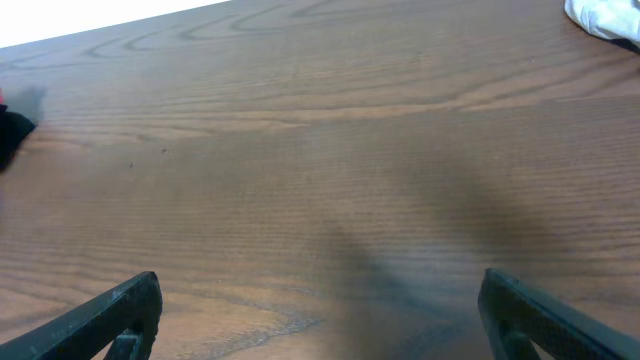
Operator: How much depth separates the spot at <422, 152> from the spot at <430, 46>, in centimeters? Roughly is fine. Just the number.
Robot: 8
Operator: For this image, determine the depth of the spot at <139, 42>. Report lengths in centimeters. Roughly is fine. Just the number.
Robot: 54
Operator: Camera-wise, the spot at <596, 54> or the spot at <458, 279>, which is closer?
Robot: spot at <458, 279>
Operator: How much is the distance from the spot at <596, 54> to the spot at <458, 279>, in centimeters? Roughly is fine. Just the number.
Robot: 25
